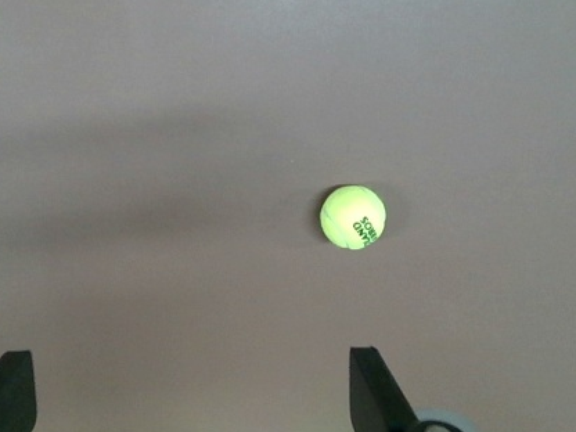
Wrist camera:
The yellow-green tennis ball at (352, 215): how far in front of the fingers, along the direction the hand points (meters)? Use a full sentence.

Measured along the approach axis, the fingertips are short of the yellow-green tennis ball at (352, 215) by 0.388 meters.

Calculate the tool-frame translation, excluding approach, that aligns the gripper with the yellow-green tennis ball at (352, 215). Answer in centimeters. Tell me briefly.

Shift 14.3 centimeters right and 4.0 centimeters down.

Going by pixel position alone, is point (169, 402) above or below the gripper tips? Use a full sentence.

In the shot, point (169, 402) is below the gripper tips.

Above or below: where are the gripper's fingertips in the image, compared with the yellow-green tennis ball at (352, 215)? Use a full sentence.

In the image, the gripper's fingertips are below the yellow-green tennis ball at (352, 215).

